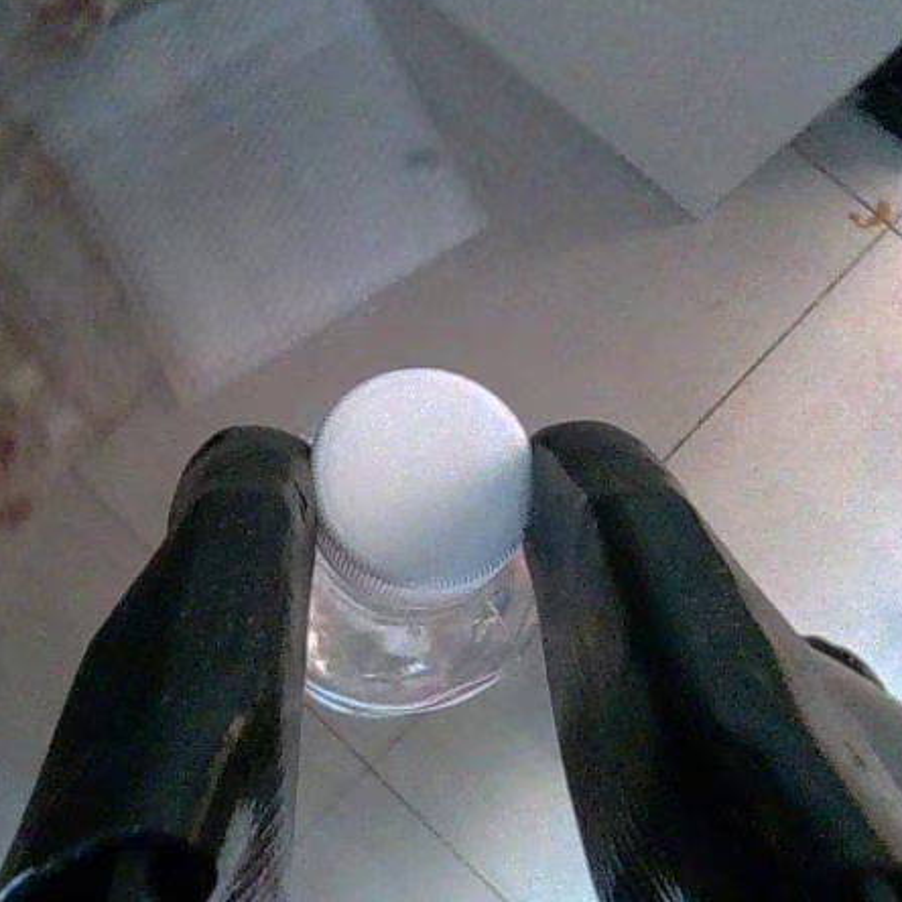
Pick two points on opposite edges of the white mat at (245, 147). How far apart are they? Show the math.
Actual size ≈ 30.2 cm
Edge pixels: (166, 0), (336, 315)
Size in pixels = √((336 − 166)² + (315 − 0)²) = 358 px
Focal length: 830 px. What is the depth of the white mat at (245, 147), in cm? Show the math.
Distance = focal length × actual size ÷ size in pixels = 830 × 30.2 ÷ 358 = 70.0 cm
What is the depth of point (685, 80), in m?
0.480
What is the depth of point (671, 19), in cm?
43.9
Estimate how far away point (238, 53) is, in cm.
68.4
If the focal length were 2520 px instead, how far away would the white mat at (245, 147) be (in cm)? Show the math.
Distance = focal length × actual size ÷ size in pixels = 2520 × 30.2 ÷ 358 = 212.6 cm
